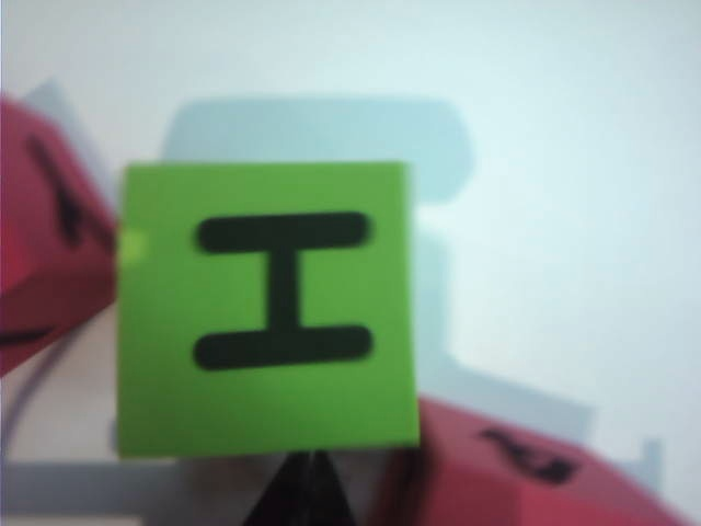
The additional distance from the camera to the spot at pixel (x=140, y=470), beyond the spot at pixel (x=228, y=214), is 5.0 centimeters.
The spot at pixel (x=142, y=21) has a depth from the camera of 13.9 centimeters.
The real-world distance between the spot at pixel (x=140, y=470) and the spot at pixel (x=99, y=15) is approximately 12.5 centimeters.
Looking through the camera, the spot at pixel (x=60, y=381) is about 13.5 centimeters away.
